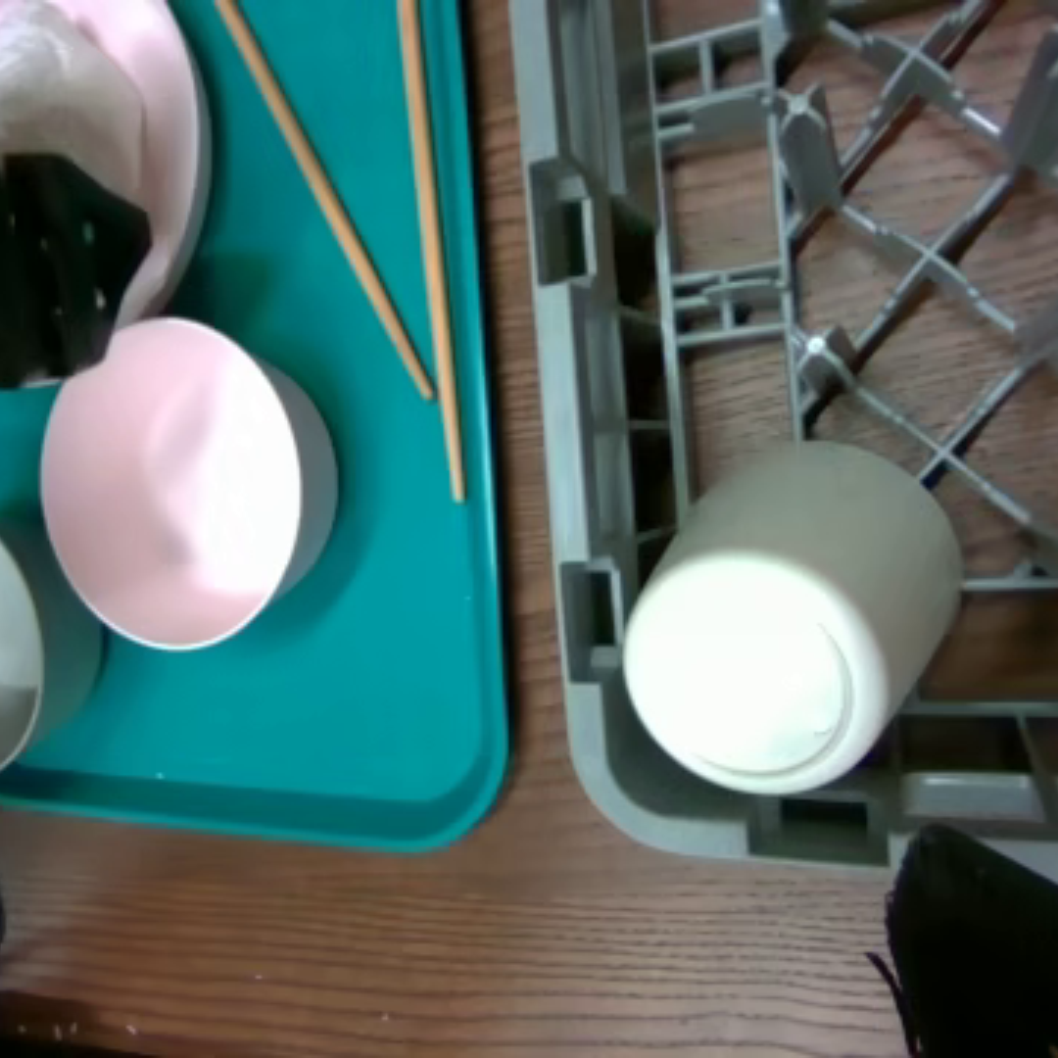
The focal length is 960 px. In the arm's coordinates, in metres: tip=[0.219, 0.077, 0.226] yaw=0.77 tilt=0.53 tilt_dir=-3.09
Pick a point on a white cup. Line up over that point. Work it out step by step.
White cup: at (797, 601)
Spot straight below the gripper: (673, 641)
Gap right in the image ≈ 0.025 m
Gap up in the image ≈ 0.011 m
Image right, in the arm's axes = (cos(yaw), sin(yaw)) = (cos(0.77), sin(0.77)) = (0.718, 0.696)
Image up, in the arm's axes = (-sin(yaw), cos(yaw)) = (-0.696, 0.718)
Move = gap right × image right + gap up × image up = 0.025 × (0.718, 0.696) + 0.011 × (-0.696, 0.718) = (0.010, 0.025) m
New position = tip + move = (0.219, 0.077) + (0.010, 0.025) = (0.229, 0.102) m
Distance to move = √(0.010² + 0.025²) = 0.027 m
Lined up before moving (within 0.02 m)? 0.027 ≥ 0.02, so no
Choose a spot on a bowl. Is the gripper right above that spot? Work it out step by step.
Bowl: at (192, 468)
Spot straight below the gripper: (673, 641)
Gap right in the image ≈ -0.214 m
Gap up in the image ≈ 0.032 m
Image right, in the arm's axes = (cos(yaw), sin(yaw)) = (cos(0.77), sin(0.77)) = (0.718, 0.696)
Image up, in the arm's axes = (-sin(yaw), cos(yaw)) = (-0.696, 0.718)
Move = gap right × image right + gap up × image up = -0.214 × (0.718, 0.696) + 0.032 × (-0.696, 0.718) = (-0.176, -0.126) m
New position = tip + move = (0.219, 0.077) + (-0.176, -0.126) = (0.043, -0.049) m
Distance to move = √((-0.176)² + (-0.126)²) = 0.216 m
Lined up (within 0.02 m)? 0.216 ≥ 0.02, so no
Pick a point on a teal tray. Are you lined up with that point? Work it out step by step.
Teal tray: at (315, 733)
Spot straight below the gripper: (673, 641)
Gap right in the image ≈ -0.162 m
Gap up in the image ≈ -0.073 m
Image right, in the arm's axes = (cos(yaw), sin(yaw)) = (cos(0.77), sin(0.77)) = (0.718, 0.696)
Image up, in the arm's axes = (-sin(yaw), cos(yaw)) = (-0.696, 0.718)
Move = gap right × image right + gap up × image up = -0.162 × (0.718, 0.696) + (-0.073) × (-0.696, 0.718) = (-0.066, -0.165) m
New position = tip + move = (0.219, 0.077) + (-0.066, -0.165) = (0.153, -0.088) m
Distance to move = √((-0.066)² + (-0.165)²) = 0.178 m
Lined up (within 0.02 m)? 0.178 ≥ 0.02, so no
